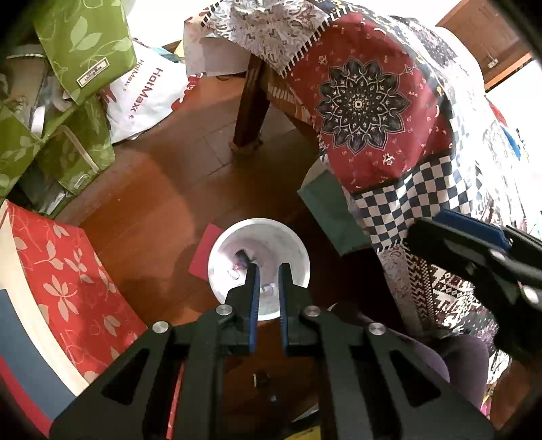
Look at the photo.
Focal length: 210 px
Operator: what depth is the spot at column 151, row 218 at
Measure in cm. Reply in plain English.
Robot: The depth of the spot at column 151, row 218 is 49.8 centimeters.
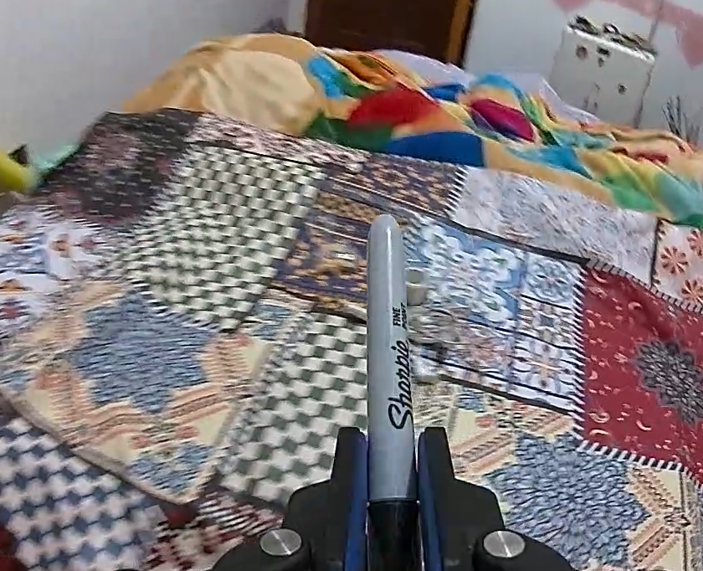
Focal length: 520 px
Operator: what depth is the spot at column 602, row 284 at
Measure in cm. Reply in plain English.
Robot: The depth of the spot at column 602, row 284 is 54.5 centimeters.
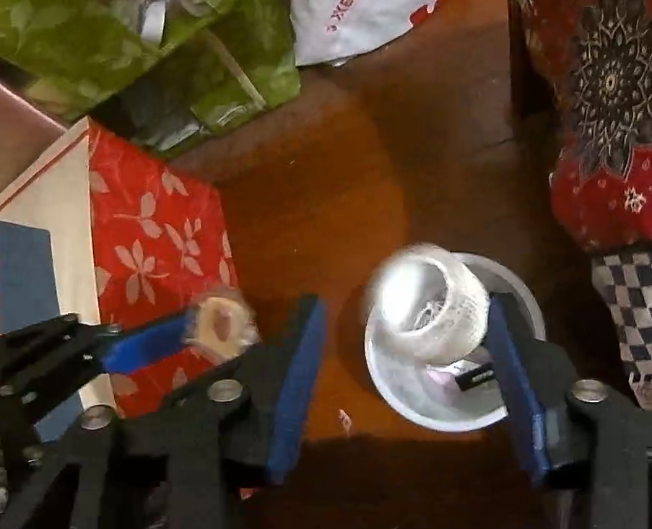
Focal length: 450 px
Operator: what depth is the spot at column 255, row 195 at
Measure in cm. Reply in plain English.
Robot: The depth of the spot at column 255, row 195 is 78.3 centimeters.
